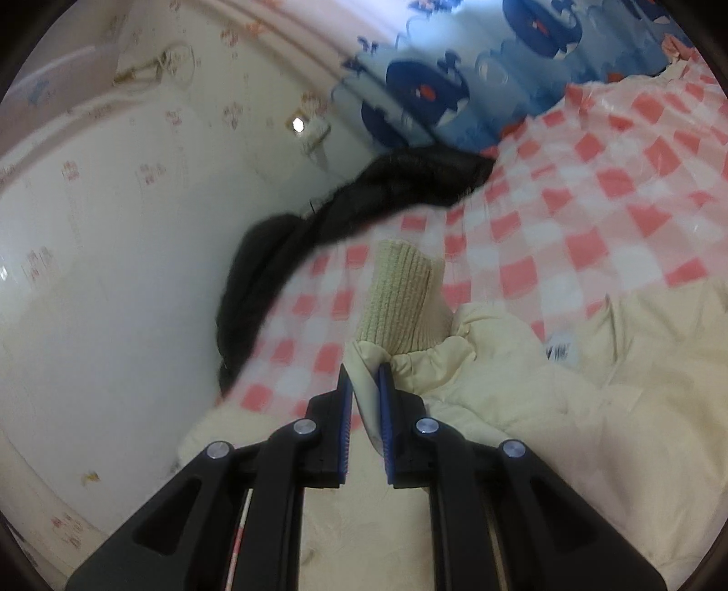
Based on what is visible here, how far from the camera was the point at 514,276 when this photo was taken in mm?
357

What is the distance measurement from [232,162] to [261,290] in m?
0.663

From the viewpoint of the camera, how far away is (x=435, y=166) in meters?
0.600

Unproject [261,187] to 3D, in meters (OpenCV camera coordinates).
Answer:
(-0.403, -0.459, 0.982)

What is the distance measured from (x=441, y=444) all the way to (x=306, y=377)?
17.52 inches

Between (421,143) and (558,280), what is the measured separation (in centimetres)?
59.8

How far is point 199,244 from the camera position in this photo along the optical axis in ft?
2.475

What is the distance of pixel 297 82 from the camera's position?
27.93 inches

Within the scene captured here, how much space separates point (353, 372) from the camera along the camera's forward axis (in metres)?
0.122

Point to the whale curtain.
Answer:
(478,73)

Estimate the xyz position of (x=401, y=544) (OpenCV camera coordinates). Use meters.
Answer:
(0.033, 0.215, 0.182)

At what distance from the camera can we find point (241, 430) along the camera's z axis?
426 mm

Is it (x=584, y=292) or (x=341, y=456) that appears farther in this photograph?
(x=584, y=292)

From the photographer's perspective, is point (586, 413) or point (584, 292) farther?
point (584, 292)

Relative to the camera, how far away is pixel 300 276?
66.3cm

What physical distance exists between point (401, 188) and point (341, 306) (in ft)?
1.127

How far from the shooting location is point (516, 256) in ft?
1.223
